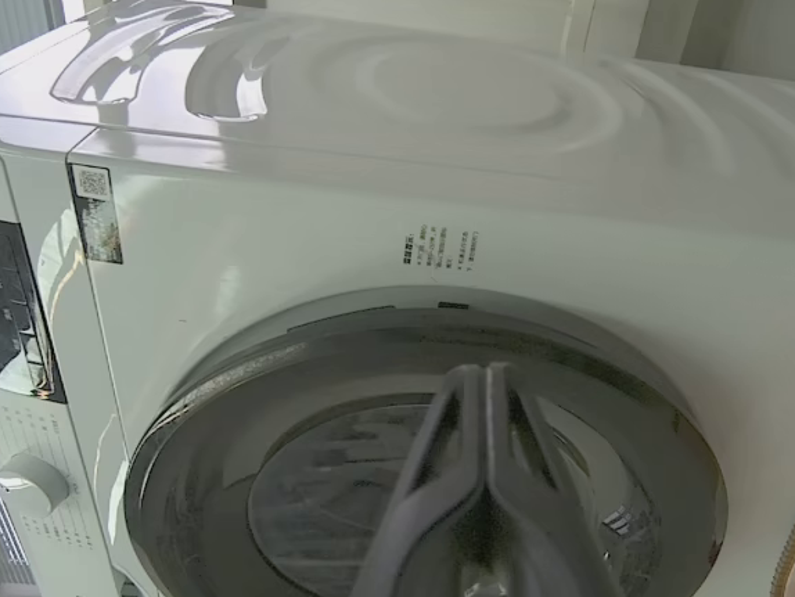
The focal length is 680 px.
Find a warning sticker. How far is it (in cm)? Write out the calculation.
Location: (442, 244)
Endpoints: (403, 245), (477, 250)
Size in the image = sqrt((477 - 403)^2 + (250 - 245)^2) = 74 px
True size ≈ 4.7 cm
Depth = focal length * true size / size in the image = 680 * 4.7 / 74 = 43.2 cm
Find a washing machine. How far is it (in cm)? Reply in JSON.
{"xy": [258, 209], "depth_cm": 41.8}
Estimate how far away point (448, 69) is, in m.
0.618
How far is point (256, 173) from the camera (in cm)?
41.3
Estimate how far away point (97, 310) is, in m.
0.465
